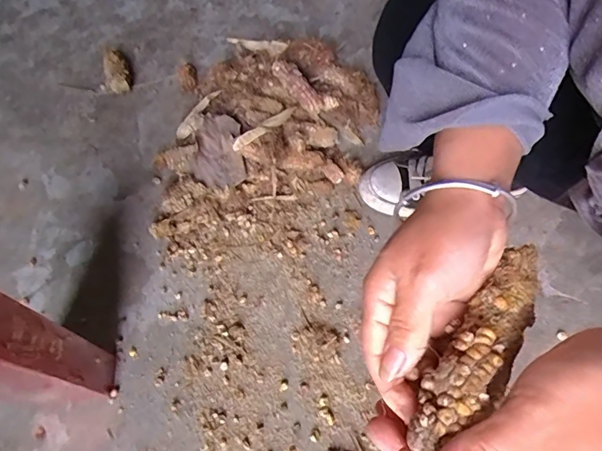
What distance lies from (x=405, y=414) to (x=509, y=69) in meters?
0.188

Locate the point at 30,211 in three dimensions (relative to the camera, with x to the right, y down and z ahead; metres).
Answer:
(-0.392, -0.020, 0.621)

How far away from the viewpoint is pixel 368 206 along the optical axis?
60.3cm

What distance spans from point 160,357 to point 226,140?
0.297m

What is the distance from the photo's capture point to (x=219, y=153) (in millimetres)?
595

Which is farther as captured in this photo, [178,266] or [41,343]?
[178,266]

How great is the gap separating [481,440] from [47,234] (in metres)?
0.613

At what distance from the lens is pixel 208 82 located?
2.330 feet

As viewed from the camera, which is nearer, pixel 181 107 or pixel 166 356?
pixel 166 356

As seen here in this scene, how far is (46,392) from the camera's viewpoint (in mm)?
459

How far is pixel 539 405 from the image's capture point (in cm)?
17.1

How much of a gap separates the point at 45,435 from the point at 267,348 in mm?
264

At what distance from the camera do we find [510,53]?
23.1 centimetres

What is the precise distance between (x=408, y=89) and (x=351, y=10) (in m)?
0.696

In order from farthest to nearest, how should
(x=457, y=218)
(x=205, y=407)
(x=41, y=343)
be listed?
(x=205, y=407) → (x=41, y=343) → (x=457, y=218)

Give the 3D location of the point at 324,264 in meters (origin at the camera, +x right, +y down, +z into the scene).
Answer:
(0.031, 0.052, 0.564)

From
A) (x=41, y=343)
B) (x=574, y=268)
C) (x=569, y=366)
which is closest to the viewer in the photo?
(x=569, y=366)

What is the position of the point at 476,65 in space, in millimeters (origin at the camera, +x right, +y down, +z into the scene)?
(95, -87, 232)

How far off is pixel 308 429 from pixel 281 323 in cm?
12.3

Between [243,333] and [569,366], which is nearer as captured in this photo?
[569,366]

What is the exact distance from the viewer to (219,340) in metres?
0.516

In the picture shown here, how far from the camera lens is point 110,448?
18.26 inches

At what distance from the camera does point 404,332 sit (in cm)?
20.6
